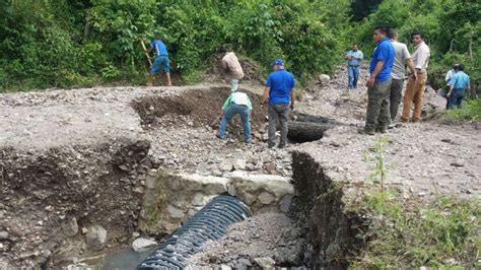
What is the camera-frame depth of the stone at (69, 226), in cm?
728.1
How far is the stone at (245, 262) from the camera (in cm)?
612.9
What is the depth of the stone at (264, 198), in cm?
785.5
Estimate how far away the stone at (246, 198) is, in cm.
787.1
